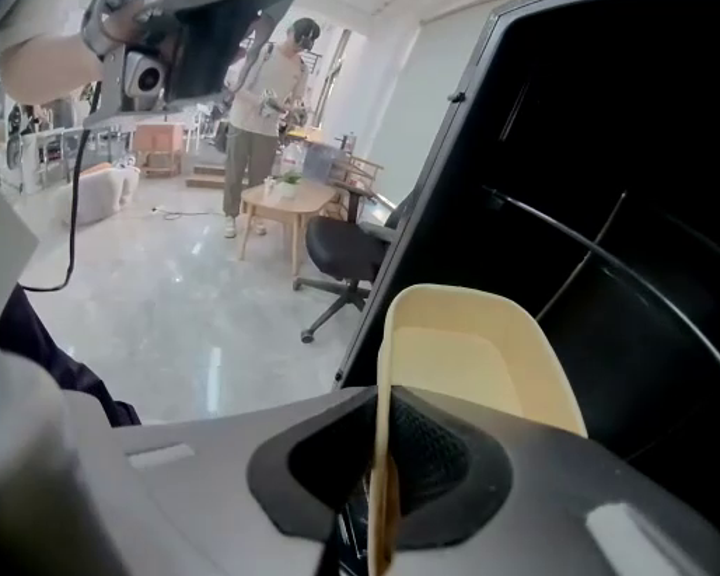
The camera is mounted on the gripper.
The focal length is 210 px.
- the depth at point column 255, row 175?
A) 0.80 m
B) 2.82 m
C) 1.50 m
- C
- How far into the scene is point column 258, row 405, counting from the camera?
A) 0.73 m
B) 1.46 m
- A
- Quick one: depth of point column 205, row 269?
A) 0.61 m
B) 1.21 m
- B
- For this photo, is point column 479, row 101 or point column 371, row 100 closer to the camera?
A) point column 371, row 100
B) point column 479, row 101
- B
- Point column 238, row 182 is how far from the camera?
A) 2.09 m
B) 1.45 m
- B
- Checking: how far is point column 255, row 175 from point column 258, row 405?
A) 2.41 m
B) 1.58 m
C) 3.69 m
- B
- does the camera sit more than 1 m from point column 216, row 161
A) No
B) Yes
- B
